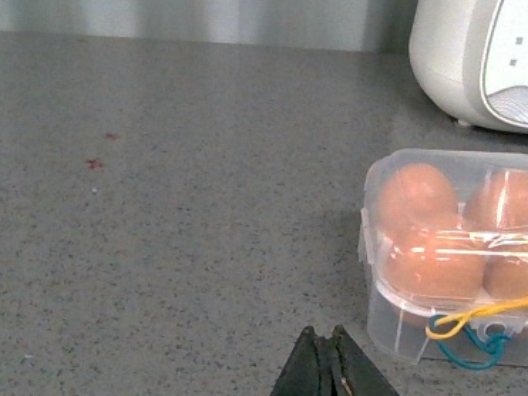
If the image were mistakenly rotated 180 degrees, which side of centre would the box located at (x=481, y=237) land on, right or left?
Left.
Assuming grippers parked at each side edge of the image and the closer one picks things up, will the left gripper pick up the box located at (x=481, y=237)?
No.
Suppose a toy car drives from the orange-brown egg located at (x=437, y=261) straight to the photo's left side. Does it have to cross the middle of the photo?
Yes.
